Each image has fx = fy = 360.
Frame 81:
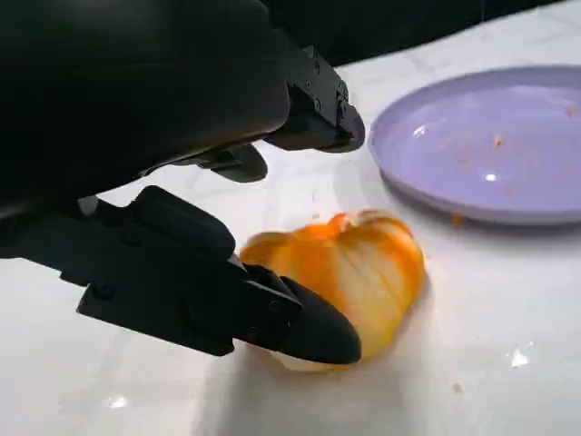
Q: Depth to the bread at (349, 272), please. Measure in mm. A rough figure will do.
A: 155
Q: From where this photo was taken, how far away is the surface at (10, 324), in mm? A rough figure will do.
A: 250
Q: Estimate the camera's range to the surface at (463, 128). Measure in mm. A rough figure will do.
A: 298
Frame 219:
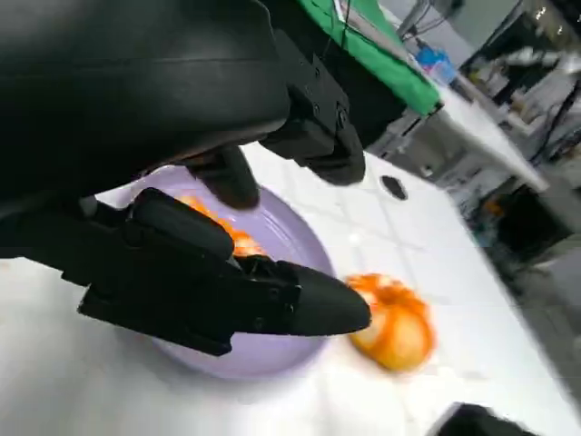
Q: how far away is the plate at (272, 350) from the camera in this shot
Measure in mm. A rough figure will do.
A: 272
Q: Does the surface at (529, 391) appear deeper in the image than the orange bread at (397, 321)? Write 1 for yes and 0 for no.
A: 1
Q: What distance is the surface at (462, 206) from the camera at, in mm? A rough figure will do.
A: 2636
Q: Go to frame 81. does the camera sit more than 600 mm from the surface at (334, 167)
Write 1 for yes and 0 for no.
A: 0
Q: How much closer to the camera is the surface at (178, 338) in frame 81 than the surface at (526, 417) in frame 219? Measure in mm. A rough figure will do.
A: 327
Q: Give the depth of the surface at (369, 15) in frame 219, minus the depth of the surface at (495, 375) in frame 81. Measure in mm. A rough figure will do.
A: 958
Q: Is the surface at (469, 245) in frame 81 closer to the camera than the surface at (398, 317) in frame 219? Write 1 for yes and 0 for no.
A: 1
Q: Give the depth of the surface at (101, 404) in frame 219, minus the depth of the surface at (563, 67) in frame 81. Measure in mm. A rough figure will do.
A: -94
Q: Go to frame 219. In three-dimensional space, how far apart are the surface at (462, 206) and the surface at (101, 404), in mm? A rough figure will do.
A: 2794
